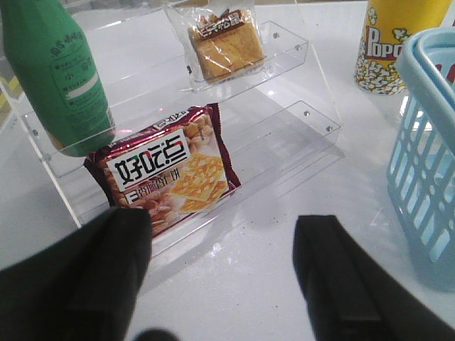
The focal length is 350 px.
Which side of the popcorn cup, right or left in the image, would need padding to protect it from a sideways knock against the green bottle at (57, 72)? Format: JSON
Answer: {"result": "left"}
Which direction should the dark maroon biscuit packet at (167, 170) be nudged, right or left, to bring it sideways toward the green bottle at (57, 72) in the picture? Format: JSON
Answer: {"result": "left"}
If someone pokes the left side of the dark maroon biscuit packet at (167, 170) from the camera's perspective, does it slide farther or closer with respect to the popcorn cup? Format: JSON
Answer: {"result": "closer"}
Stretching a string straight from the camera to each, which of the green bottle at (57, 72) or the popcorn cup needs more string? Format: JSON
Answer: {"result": "the popcorn cup"}
